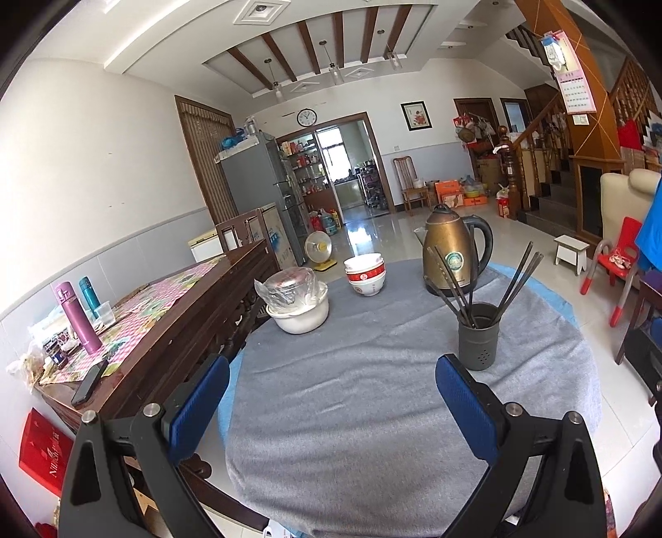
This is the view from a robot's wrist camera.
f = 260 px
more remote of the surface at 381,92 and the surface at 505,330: the surface at 381,92
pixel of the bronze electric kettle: 449,248
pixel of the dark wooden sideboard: 166,331
